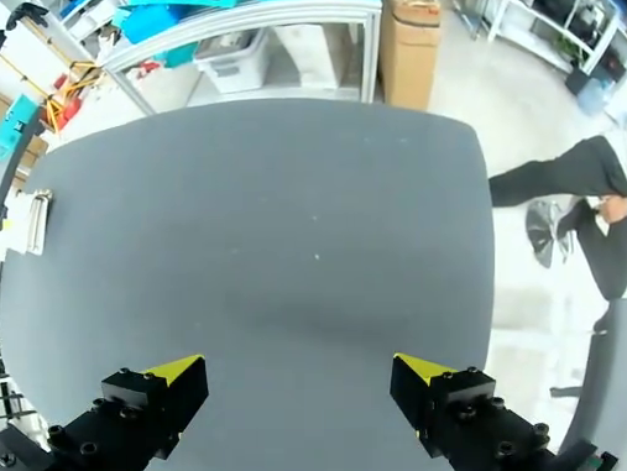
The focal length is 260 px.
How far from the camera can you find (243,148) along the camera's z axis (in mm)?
334

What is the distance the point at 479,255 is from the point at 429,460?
252 millimetres

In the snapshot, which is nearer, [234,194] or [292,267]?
[292,267]

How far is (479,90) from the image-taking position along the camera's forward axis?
122.8 centimetres

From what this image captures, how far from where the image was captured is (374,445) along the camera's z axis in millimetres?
213

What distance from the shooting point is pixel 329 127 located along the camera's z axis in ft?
1.083

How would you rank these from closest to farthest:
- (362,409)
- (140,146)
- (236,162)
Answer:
1. (362,409)
2. (236,162)
3. (140,146)

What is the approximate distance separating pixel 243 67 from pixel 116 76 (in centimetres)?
57.7

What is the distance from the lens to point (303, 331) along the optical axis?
26.0cm

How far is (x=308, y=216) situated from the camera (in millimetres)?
296

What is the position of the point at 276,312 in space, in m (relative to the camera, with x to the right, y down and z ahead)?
(-0.039, 0.081, 0.268)

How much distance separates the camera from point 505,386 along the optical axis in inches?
29.82

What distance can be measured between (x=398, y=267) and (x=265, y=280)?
0.146 metres

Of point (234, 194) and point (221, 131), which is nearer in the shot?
point (234, 194)

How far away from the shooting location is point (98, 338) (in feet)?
0.908

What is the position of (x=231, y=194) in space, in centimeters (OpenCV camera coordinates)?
(-10.1, -5.3, 31.5)

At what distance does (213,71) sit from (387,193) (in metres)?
1.176

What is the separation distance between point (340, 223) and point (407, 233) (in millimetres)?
76

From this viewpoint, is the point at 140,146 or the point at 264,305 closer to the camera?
the point at 264,305

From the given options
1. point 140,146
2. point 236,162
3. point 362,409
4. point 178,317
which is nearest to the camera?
point 362,409

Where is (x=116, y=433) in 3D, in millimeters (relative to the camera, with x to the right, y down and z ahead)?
(-53, 52, 39)

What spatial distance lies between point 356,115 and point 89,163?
0.526 m

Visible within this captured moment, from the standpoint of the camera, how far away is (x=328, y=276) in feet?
0.901
